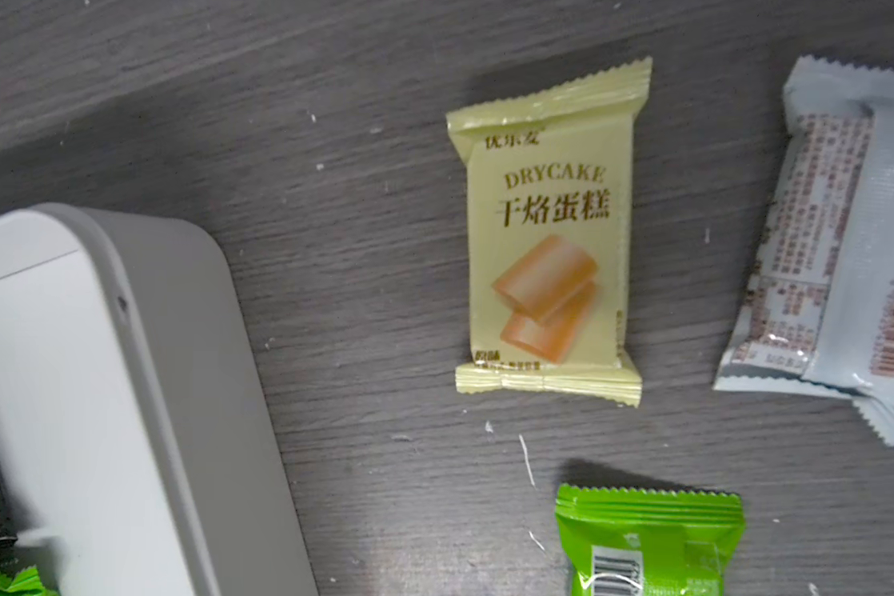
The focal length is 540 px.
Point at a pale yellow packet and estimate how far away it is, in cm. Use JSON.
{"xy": [541, 147], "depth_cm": 15.0}
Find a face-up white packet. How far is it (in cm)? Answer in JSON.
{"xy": [851, 323], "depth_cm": 13.9}
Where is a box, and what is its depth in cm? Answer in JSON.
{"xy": [141, 517], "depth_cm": 21.7}
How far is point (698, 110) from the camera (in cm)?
15.2
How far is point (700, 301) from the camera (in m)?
0.160
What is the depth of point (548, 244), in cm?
15.3
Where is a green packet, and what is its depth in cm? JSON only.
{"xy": [648, 543], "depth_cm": 16.5}
